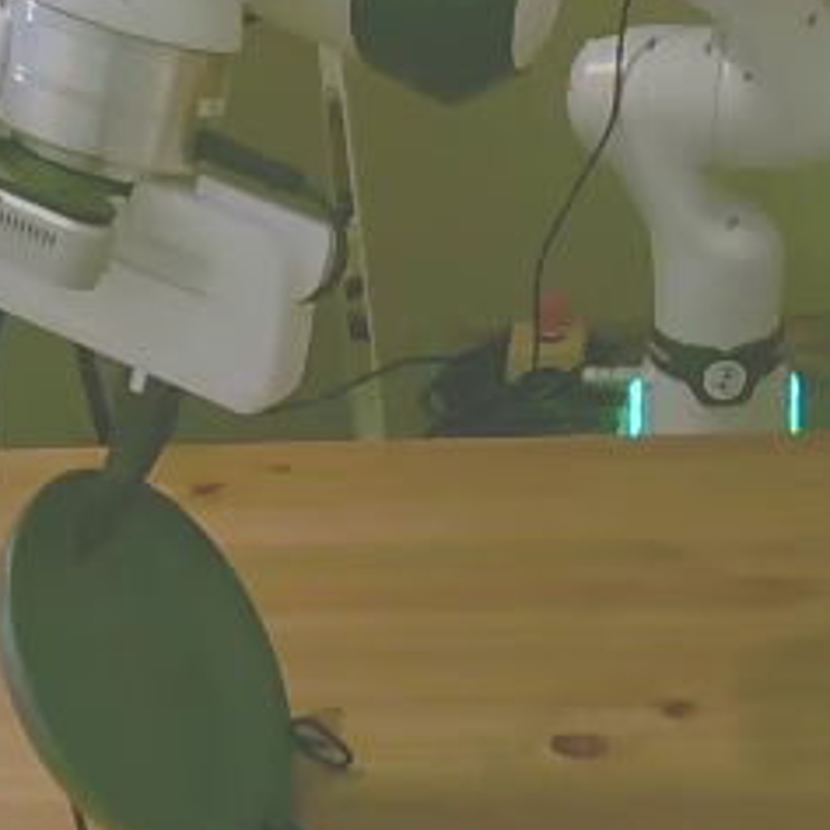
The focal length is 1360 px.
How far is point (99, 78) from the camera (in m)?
0.475
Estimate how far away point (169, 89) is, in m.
0.486
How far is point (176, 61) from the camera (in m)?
0.482
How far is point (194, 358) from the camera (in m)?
0.527
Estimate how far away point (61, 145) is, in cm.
48.6
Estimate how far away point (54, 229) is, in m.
0.525
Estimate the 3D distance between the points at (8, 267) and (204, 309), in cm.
8.5
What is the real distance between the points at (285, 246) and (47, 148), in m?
0.094
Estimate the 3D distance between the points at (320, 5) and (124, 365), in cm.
16.1
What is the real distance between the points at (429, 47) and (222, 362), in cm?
14.4
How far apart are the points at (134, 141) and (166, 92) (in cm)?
2.1
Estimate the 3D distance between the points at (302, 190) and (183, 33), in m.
0.067
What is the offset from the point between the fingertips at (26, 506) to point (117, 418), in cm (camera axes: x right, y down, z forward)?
5.2, -3.5, -4.2
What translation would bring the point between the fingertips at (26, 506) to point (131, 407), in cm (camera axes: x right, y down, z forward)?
5.9, -3.9, -4.5
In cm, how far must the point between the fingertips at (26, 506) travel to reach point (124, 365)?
9.5
